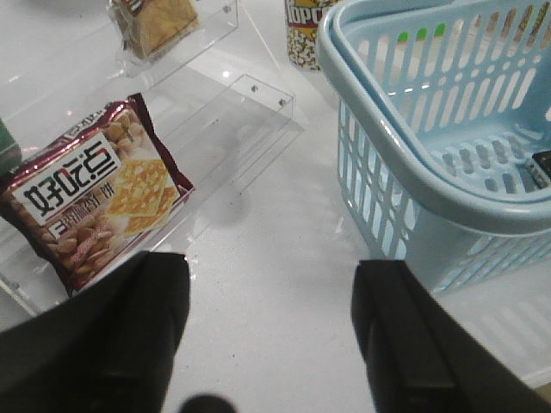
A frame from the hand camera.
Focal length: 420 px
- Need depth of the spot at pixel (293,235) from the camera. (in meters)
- About 0.426 m.
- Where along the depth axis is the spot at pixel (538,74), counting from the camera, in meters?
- The depth is 0.462 m.
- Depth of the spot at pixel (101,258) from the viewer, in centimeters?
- 37.3 cm or so.
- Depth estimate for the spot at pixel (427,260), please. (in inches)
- 12.2 in from the camera.
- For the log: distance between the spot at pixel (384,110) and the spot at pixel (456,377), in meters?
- About 0.213 m apart.
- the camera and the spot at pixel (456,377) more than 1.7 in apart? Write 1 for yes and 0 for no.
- 1
